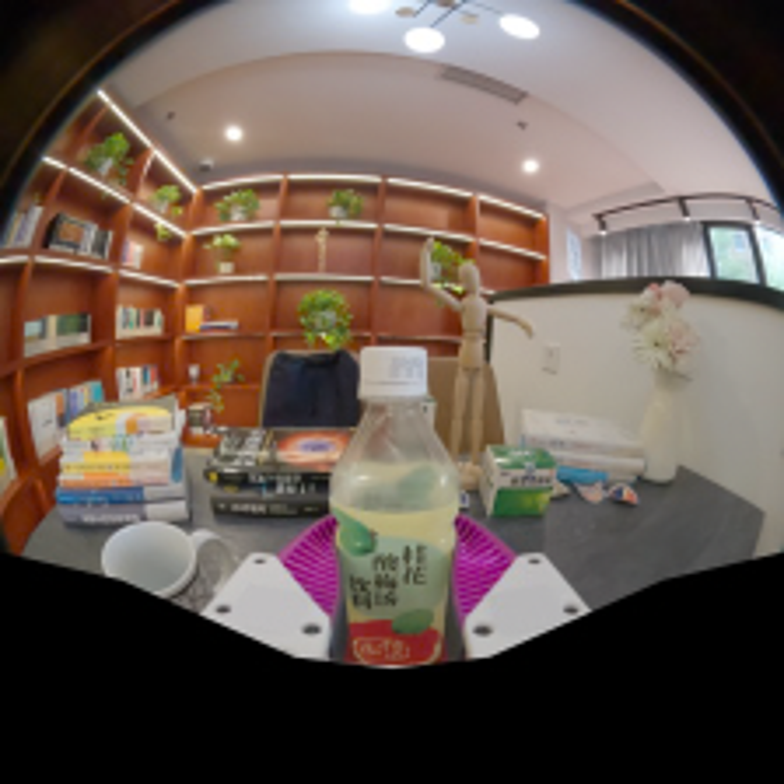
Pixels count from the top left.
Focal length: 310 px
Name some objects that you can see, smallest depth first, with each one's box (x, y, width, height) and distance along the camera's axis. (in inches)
book: [210, 494, 119, 24], 13.0 in
green and white box: [480, 444, 76, 74], 13.8 in
wooden mannequin figure: [420, 238, 112, 252], 16.2 in
book: [522, 410, 122, 48], 18.9 in
green potted plant: [214, 189, 45, 31], 74.1 in
green potted plant: [203, 234, 39, 39], 77.0 in
wooden bookshelf: [0, 94, 550, 459], 78.9 in
green potted plant: [326, 189, 38, 31], 80.7 in
green potted plant: [298, 290, 56, 60], 82.9 in
green potted plant: [430, 242, 42, 52], 86.4 in
green potted plant: [206, 357, 39, 56], 87.6 in

